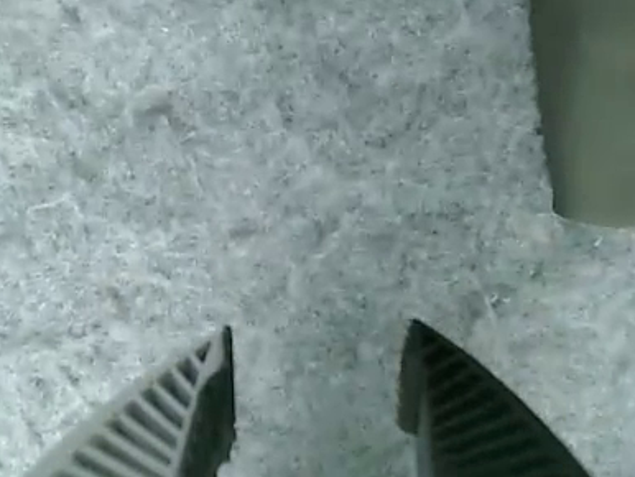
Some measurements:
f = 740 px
What depth does the camera see point (232, 252) at?
[A] 44.1 centimeters
[B] 20.6 centimeters
[C] 9.6 centimeters
=> B
What depth does the camera see point (527, 308) at?
[A] 10.4 centimeters
[B] 22.1 centimeters
[C] 32.2 centimeters
[D] 15.1 centimeters
=> B
What depth does the camera see point (180, 66) at?
[A] 10.0 centimeters
[B] 18.4 centimeters
=> B
What depth does the camera see point (622, 148) at?
[A] 5.5 centimeters
[B] 2.9 centimeters
[C] 20.0 centimeters
[D] 10.5 centimeters
=> C
What depth does the camera see point (22, 263) at?
[A] 13.6 centimeters
[B] 9.1 centimeters
[C] 20.3 centimeters
[D] 30.4 centimeters
=> C
What depth does the camera see point (275, 423) at?
[A] 12.1 centimeters
[B] 6.3 centimeters
[C] 23.2 centimeters
[D] 3.3 centimeters
=> C
